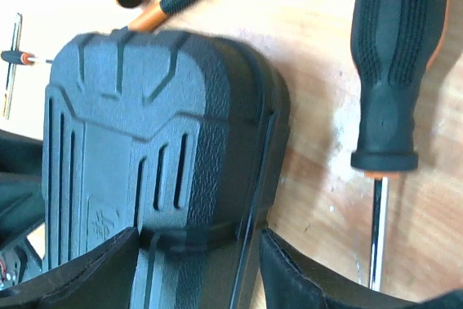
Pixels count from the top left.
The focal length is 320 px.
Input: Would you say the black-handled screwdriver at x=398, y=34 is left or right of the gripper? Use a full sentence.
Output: Relative to my fingers, the black-handled screwdriver at x=398, y=34 is on my right.
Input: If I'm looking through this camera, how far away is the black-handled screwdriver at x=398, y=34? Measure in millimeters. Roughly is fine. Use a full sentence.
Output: The distance between the lens and the black-handled screwdriver at x=398, y=34 is 108 mm.
